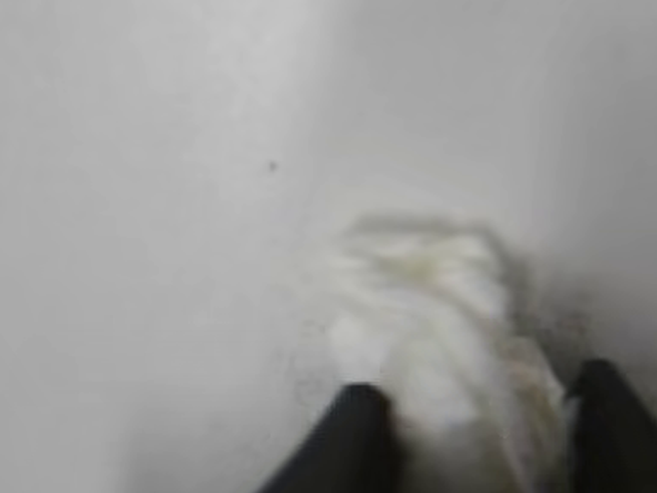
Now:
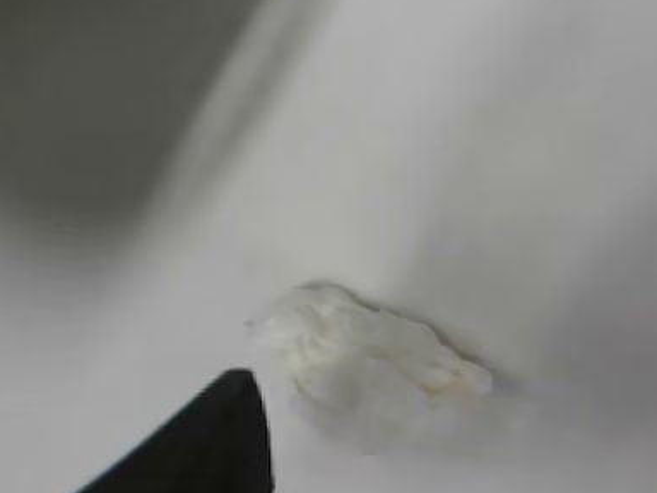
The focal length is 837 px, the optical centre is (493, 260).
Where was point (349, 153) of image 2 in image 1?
out of view
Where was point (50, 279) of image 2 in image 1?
out of view
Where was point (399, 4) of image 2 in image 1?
out of view
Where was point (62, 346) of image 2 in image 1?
out of view
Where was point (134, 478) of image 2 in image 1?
on the gripper
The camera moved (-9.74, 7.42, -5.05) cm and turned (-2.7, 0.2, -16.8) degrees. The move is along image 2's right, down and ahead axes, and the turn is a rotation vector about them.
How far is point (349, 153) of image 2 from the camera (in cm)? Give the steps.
In image 1: out of view, so can't triangulate
Estimated depth ≈ 20.1 cm
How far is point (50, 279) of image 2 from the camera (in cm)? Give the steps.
In image 1: out of view, so can't triangulate
Estimated depth ≈ 22.1 cm
